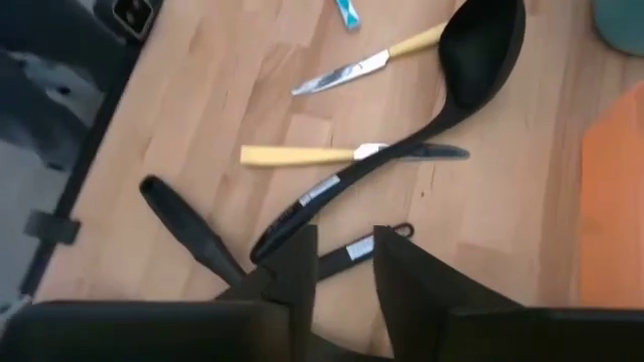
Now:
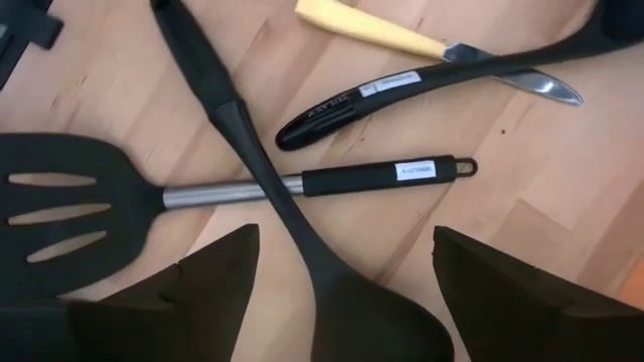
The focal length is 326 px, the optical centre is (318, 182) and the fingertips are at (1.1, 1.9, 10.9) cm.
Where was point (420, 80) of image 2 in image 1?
[339, 181]
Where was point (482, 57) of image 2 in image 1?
[382, 148]
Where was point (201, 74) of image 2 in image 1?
[183, 228]
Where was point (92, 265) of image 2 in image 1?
out of view
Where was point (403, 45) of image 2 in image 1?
[324, 159]
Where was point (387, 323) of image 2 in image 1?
out of view
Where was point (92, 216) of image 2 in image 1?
out of view
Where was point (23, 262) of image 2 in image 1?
out of view
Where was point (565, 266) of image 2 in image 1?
[522, 285]
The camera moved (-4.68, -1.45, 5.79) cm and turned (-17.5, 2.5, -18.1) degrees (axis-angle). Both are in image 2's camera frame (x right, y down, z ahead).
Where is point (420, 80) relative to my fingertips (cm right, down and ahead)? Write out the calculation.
Same point in image 1: (339, 181)
Lens distortion: small
Without the rotation = (339, 181) rotated by (17.5, -2.5, 18.1) degrees = (341, 85)
Parallax in x = 341 − 420 = -79 px
Pixels from centre = 341 − 318 = 23 px
Depth = (focal length × move right − pixels from centre × move ahead) / parallax = (326 × (-4.68) − 23 × 5.79) / (-79) = (-1525.68 − 133.17) / (-79) = -1658.85 / (-79) = 21.0 cm
Right of the camera = (x − centre x) × depth / focal length = (420 − 318) × 21.0 / 326 = 6.6 cm
Down from the camera = (y − centre y) × depth / focal length = (80 − 182) × 21.0 / 326 = -6.6 cm
Offset = (right, down, depth) − fingertips = (6.6, -6.6, 21.0) − (1.1, 1.9, 10.9) = (5.5, -8.5, 10.1) cm
Is that point where the fingertips would close? no
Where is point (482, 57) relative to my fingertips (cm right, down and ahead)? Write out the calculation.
Same point in image 1: (382, 148)
Lens distortion: small
Without the rotation = (382, 148) rotated by (17.5, -2.5, 18.1) degrees = (396, 65)
Parallax in x = 396 − 482 = -86 px
Pixels from centre = 396 − 318 = 78 px
Depth = (focal length × move right − pixels from centre × move ahead) / parallax = (326 × (-4.68) − 78 × 5.79) / (-86) = (-1525.68 − 451.62) / (-86) = -1977.3 / (-86) = 23.0 cm
Right of the camera ≈ 11.7 cm
Down from the camera ≈ -8.9 cm
Offset = (right, down, depth) − fingertips = (11.7, -8.9, 23.0) − (1.1, 1.9, 10.9) = (10.6, -10.8, 12.1) cm
Is that point where the fingertips would close? no
